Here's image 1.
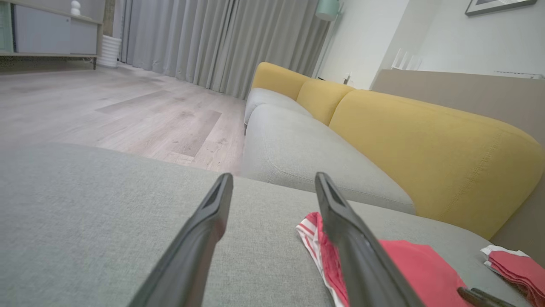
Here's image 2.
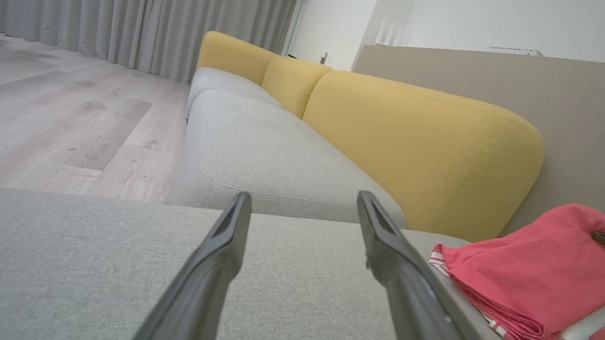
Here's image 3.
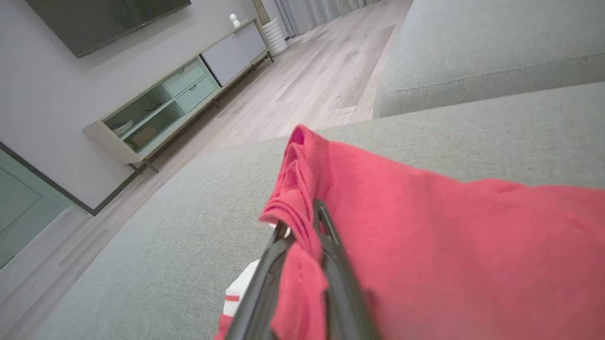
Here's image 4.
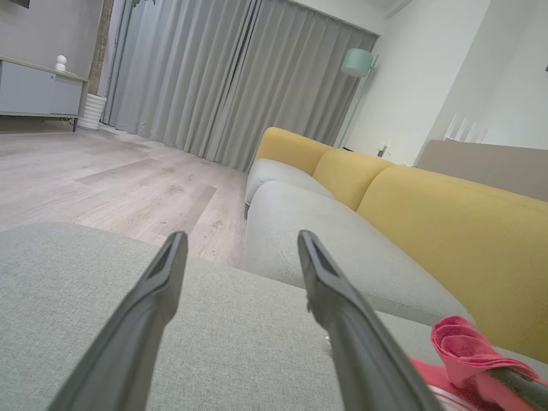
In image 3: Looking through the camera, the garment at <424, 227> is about 11.2 centimeters away.
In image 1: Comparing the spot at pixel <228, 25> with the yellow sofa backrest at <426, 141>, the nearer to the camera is the yellow sofa backrest at <426, 141>.
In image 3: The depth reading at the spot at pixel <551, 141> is 16.8 centimeters.
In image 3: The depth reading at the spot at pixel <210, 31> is 241.2 centimeters.
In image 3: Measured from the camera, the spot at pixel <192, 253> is 26.1 centimeters away.
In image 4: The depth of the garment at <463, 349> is 26.1 centimeters.
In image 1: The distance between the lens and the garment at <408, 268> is 22.7 centimeters.
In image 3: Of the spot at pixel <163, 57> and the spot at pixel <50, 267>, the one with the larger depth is the spot at pixel <163, 57>.
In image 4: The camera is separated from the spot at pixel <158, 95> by 338.4 centimeters.
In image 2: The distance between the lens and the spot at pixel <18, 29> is 248.7 centimeters.
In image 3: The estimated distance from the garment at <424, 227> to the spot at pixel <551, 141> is 15.2 centimeters.
